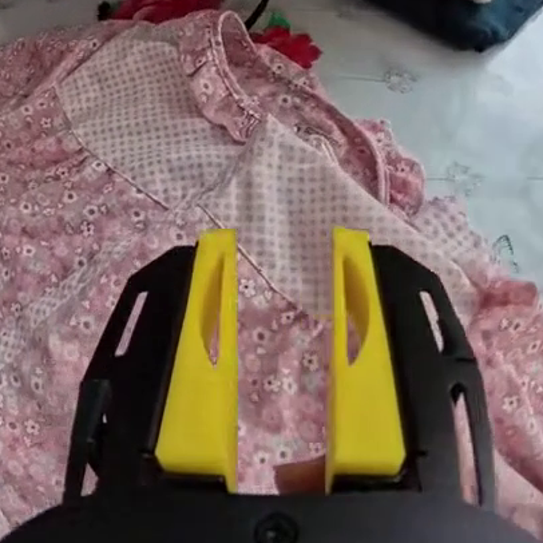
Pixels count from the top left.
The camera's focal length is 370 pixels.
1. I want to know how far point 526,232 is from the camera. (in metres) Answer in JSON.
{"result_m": 0.283}
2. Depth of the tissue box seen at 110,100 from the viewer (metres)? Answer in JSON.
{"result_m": null}
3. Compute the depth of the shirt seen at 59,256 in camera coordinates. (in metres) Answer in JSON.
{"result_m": 0.270}
